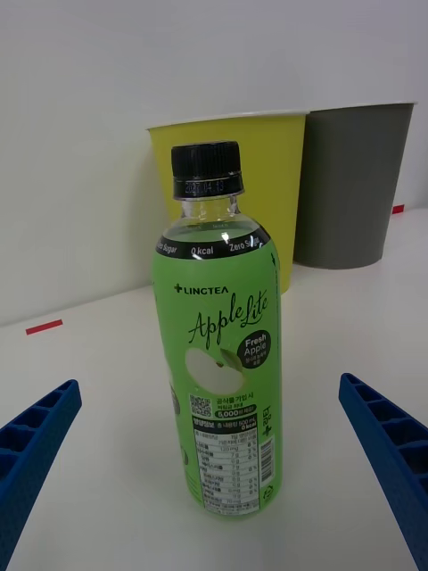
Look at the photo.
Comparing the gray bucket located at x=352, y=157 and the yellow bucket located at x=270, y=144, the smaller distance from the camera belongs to the yellow bucket.
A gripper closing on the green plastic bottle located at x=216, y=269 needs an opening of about 5.8 centimetres.
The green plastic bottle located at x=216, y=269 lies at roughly 14.4 centimetres from the camera.
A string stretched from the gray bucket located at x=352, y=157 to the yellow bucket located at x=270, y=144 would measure 15.0 centimetres.
